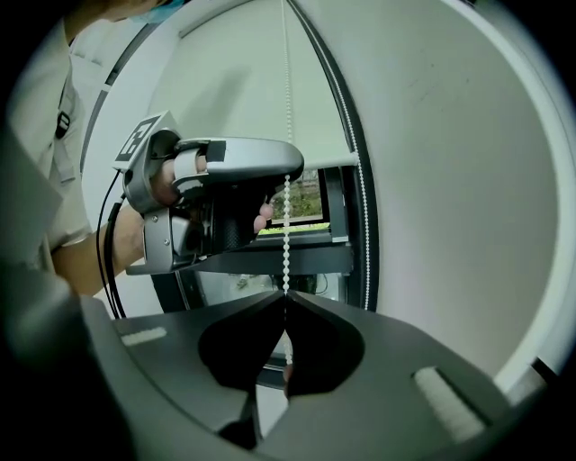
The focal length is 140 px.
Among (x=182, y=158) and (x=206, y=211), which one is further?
(x=206, y=211)

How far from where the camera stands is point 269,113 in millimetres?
229

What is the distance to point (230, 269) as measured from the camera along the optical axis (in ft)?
1.129

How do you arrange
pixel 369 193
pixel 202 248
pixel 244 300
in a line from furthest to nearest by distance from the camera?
pixel 369 193, pixel 202 248, pixel 244 300

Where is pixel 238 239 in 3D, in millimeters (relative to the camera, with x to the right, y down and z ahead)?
(-52, 13, 134)

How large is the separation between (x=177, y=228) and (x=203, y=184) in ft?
0.129

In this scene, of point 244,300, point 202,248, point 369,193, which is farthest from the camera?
point 369,193

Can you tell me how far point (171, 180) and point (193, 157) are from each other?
0.088 feet

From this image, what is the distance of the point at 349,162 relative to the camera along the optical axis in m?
0.212

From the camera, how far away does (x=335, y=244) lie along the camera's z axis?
11.00 inches

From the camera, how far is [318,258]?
11.49 inches

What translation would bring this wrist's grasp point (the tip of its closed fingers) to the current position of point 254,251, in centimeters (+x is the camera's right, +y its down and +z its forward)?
(-7.8, 0.5, 21.5)

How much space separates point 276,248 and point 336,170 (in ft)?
0.696

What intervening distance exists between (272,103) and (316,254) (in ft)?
1.117

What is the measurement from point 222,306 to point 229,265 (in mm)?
310

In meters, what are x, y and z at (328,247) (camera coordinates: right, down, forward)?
(0.085, 0.042, 0.283)

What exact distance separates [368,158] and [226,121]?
12.00 inches

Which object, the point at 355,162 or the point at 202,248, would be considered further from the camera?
the point at 355,162

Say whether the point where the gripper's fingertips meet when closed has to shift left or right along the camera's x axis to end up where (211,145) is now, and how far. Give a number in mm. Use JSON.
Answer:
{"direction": "left", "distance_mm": 50}

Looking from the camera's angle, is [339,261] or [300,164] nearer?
[300,164]

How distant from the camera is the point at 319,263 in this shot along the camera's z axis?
29.3cm

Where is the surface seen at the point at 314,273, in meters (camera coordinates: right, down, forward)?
(0.058, 0.104, 0.299)

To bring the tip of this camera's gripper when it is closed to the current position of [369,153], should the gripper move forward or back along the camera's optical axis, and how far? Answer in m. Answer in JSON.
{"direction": "forward", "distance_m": 0.096}

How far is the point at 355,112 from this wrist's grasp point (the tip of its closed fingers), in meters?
0.318

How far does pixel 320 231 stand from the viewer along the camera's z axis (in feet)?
0.967

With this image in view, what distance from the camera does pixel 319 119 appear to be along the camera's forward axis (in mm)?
213

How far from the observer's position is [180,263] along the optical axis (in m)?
0.094
